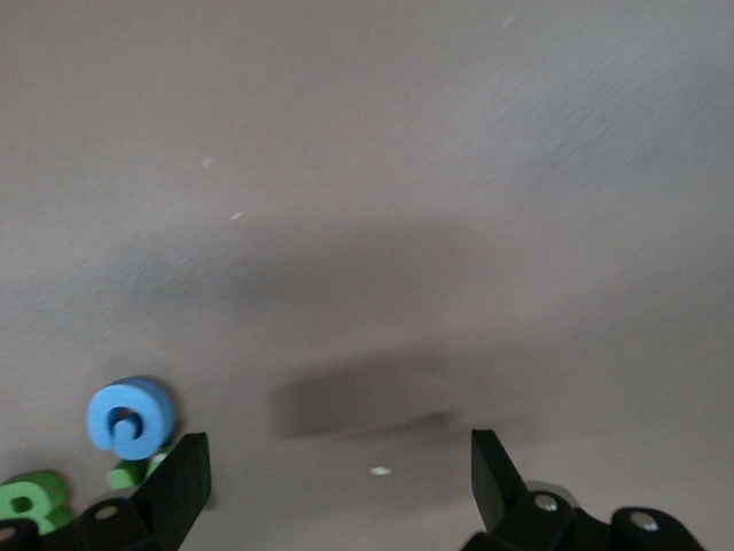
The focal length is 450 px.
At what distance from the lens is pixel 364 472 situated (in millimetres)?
174

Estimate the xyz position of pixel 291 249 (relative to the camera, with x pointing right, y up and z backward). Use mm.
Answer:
(-28, 10, -162)

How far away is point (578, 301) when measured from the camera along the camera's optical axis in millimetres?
156

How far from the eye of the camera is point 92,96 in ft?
0.525

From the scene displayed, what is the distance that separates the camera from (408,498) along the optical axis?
0.571ft

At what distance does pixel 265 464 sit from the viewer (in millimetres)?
177

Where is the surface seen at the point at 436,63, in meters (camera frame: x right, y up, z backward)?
(0.022, 0.071, -0.148)

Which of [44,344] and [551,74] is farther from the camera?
[44,344]

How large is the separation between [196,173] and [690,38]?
0.171 m

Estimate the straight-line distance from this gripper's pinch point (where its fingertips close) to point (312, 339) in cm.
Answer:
3.8

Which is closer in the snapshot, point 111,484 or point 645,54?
point 645,54

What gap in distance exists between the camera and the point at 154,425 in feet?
0.559

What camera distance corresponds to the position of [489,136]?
5.90 inches

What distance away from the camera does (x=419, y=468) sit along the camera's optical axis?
0.171m

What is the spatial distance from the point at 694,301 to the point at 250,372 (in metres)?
0.163

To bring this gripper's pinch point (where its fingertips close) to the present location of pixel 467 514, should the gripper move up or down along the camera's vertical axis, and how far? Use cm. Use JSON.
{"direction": "down", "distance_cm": 3.3}

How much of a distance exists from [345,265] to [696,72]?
0.430 ft

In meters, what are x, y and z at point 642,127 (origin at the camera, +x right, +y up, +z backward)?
(0.090, 0.049, -0.145)

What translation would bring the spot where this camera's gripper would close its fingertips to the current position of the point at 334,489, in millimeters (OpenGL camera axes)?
(-3, -25, -12)

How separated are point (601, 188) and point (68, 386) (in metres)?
0.217

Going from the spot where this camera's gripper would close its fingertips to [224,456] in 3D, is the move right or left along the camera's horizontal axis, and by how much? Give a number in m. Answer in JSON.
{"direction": "left", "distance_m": 0.048}

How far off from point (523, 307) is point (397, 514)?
96mm

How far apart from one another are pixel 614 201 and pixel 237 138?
5.21 inches

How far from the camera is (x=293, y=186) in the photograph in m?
0.158
